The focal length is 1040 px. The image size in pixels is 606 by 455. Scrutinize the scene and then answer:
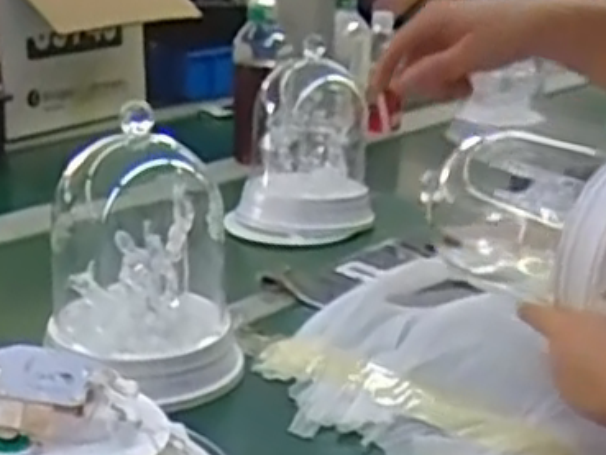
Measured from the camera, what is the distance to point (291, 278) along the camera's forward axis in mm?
938

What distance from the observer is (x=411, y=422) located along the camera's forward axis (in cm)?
70.3

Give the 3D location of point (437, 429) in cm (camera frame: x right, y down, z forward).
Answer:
(8.9, 13.4, 69.9)

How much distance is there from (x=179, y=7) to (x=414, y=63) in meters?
0.866

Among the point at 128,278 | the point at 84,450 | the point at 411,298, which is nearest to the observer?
the point at 84,450

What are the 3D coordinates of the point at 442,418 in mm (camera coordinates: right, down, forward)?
(94, 129, 713)

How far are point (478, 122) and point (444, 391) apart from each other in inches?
34.69

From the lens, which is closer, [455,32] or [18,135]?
[455,32]

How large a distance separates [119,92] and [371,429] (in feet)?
3.269

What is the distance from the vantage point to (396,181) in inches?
60.90

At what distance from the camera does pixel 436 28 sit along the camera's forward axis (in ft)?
2.510

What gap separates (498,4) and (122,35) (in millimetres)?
915

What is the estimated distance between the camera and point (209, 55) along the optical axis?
167.8 centimetres

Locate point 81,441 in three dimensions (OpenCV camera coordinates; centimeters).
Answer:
(-12.2, 11.8, 56.7)

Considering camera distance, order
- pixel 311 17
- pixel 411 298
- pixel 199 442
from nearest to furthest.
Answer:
pixel 199 442 < pixel 411 298 < pixel 311 17

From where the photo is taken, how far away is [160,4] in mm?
1551

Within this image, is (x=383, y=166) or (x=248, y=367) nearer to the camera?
(x=248, y=367)

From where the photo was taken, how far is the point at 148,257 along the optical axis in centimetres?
71.7

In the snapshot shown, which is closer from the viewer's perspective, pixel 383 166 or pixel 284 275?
pixel 284 275

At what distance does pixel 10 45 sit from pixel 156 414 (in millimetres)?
947

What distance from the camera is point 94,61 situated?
1.523 m

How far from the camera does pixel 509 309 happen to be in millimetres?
798

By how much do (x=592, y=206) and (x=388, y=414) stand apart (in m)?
0.204
